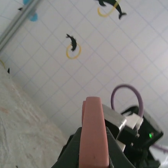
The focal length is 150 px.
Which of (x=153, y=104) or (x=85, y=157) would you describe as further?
(x=153, y=104)

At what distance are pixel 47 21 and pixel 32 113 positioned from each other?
1.428 feet

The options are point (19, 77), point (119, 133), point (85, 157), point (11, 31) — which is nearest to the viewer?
point (85, 157)

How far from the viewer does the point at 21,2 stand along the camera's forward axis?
0.676 metres

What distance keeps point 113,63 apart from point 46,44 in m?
0.342

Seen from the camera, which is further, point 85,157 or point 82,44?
point 82,44

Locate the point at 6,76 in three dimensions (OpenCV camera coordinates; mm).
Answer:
(-358, -36, 710)

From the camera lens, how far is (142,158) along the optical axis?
27.8cm

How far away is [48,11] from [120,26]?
344mm

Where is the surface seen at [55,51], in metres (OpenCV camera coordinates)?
(-0.138, -0.158, 0.742)

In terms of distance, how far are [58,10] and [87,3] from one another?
0.451 ft

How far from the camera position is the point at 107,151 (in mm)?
64

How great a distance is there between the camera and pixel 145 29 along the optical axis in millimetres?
639

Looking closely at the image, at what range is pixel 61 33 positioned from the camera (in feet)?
2.364

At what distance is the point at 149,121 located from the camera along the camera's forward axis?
0.851ft

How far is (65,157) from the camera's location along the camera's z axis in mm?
61

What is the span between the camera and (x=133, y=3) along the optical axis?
63.2cm
